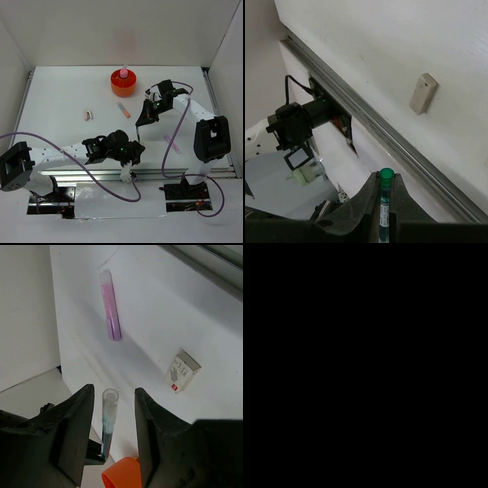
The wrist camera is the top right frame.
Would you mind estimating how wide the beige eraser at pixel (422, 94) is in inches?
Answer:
0.9 inches
